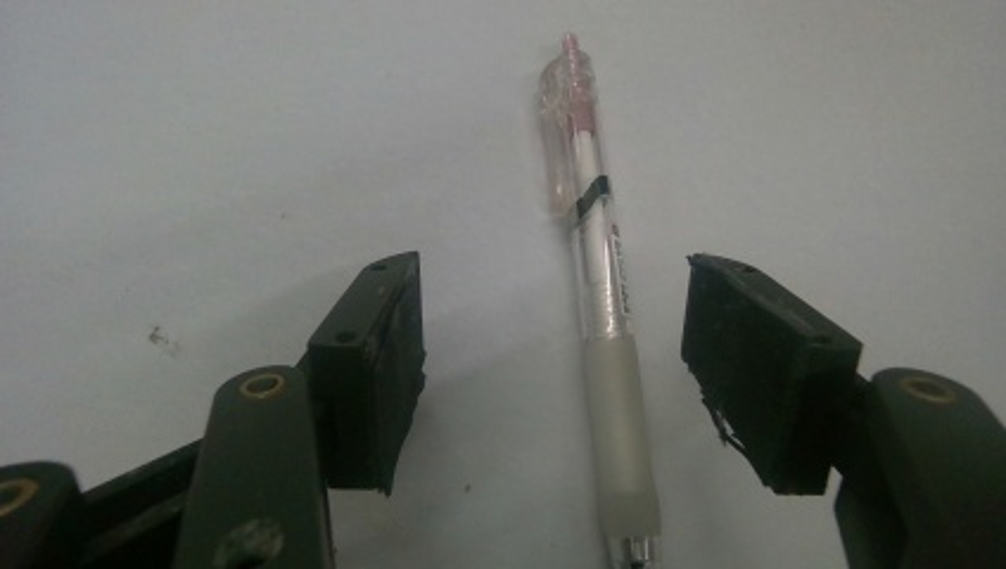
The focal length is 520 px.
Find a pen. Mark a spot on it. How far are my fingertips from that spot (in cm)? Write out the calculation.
Where the fingertips would meet: pixel (549, 314), depth: about 11.2 cm
Pen: pixel (577, 181), depth: about 12.9 cm
Forward = object depth - fingertip depth = 12.9 - 11.2 = 1.7 cm
Right of the fingertips: about 0.9 cm
Down from the fingertips: about -3.2 cm
Straight-line distance = sqrt(forward^2 + right^2 + down^2) = sqrt(1.7^2 + 0.9^2 + (-3.2)^2) = 3.7 cm
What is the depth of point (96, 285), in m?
0.109
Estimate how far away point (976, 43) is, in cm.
18.9
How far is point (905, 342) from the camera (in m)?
0.131
